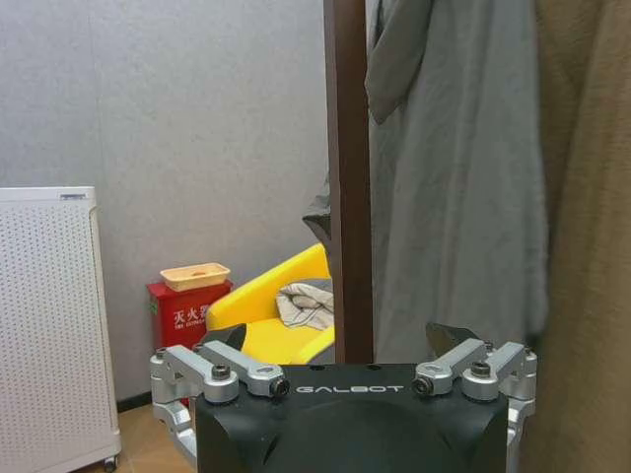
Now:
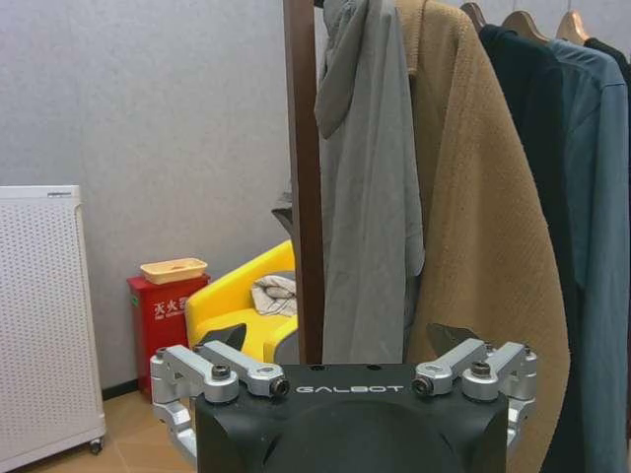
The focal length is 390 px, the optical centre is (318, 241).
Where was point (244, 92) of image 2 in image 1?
[270, 87]
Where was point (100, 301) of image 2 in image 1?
[118, 307]
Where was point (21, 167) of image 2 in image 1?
[38, 167]
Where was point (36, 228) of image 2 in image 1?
[48, 232]
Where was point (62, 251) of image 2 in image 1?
[75, 257]
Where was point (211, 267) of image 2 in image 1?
[234, 274]
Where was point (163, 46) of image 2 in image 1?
[186, 40]
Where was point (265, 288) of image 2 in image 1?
[291, 296]
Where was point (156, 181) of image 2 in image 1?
[177, 182]
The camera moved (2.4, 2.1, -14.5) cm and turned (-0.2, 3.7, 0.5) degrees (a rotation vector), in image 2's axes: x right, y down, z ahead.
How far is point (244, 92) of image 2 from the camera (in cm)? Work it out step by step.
Match in image 1: (270, 87)
Lens distortion: small
Without the rotation = (270, 87) rotated by (0.2, -3.7, -0.5) degrees = (243, 84)
Shift in y = 84 - 92 = -8 px, too small to triangulate
Depth ≈ 221.7 cm
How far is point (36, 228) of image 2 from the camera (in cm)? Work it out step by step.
Match in image 1: (48, 232)
Lens distortion: small
Without the rotation = (48, 232) rotated by (0.2, -3.7, -0.5) degrees = (9, 233)
Shift in x = 9 - 36 = -27 px
Pixels from centre = 9 - 318 = -309 px
Depth = (focal length × move right - pixels from centre × move ahead) / shift = (390 × 2.4 - (-309) × (-14.5)) / (-27) = (936 - 4480.5) / (-27) = -3544.5 / (-27) = 131.3 cm
